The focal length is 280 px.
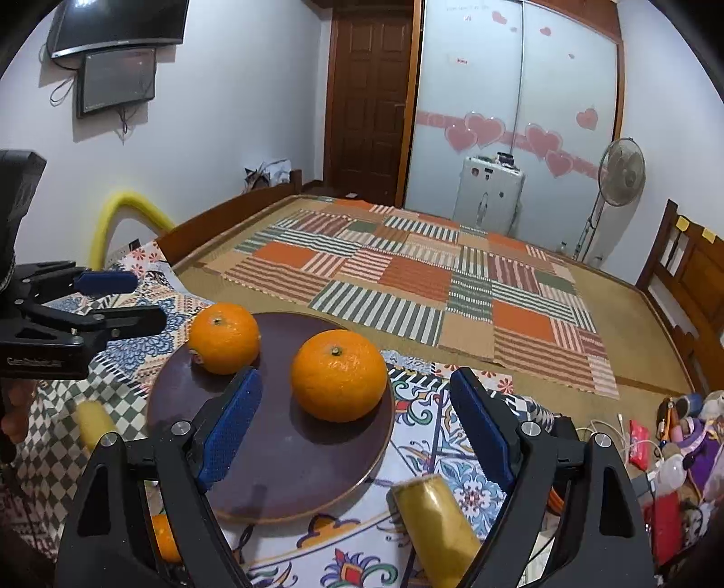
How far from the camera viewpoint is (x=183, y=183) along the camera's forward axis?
1.248 metres

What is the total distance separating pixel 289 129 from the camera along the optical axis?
2.018 meters

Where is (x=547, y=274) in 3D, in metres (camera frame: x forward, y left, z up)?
(0.844, -0.710, 0.095)

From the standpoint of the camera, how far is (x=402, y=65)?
178.9 centimetres

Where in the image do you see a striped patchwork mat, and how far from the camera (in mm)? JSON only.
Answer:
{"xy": [430, 281], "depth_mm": 735}

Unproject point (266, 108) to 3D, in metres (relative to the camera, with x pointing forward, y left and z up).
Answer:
(1.647, 0.647, 1.419)

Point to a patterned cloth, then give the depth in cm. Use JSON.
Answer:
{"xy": [453, 457], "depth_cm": 18.0}

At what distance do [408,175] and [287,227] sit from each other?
1270 mm

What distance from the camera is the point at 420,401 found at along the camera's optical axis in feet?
0.730

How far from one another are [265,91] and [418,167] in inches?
50.22

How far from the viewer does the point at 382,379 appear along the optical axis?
0.181 m

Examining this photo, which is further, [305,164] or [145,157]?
[305,164]

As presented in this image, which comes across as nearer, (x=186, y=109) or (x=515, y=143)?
(x=186, y=109)

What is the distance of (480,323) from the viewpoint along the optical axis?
0.605 metres

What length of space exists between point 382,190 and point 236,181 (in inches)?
55.24

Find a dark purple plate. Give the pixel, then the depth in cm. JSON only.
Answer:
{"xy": [281, 452], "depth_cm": 16.9}

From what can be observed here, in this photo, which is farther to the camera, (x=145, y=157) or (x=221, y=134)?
(x=221, y=134)

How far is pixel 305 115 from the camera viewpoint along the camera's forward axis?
2152mm

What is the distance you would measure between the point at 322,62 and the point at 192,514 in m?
3.043

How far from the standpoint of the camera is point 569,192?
4.635 ft
